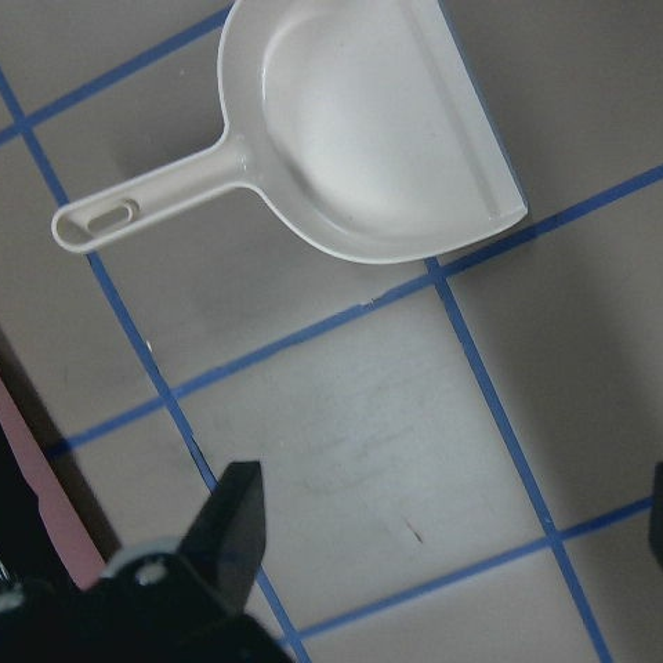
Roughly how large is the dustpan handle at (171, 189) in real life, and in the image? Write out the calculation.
Actual size ≈ 15.1 cm
Opposite edges: (54, 238), (244, 159)
Size in the image = sqrt((244 - 54)^2 + (238 - 159)^2) = 206 px
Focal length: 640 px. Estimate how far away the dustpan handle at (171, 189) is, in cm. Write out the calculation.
Distance = focal length * actual size / size in the image = 640 * 15.1 / 206 = 46.9 cm
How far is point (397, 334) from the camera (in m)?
0.492
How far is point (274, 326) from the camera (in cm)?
49.8
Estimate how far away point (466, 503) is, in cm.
49.9
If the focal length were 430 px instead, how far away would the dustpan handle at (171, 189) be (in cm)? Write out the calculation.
Distance = focal length * actual size / size in the image = 430 * 15.1 / 206 = 31.5 cm
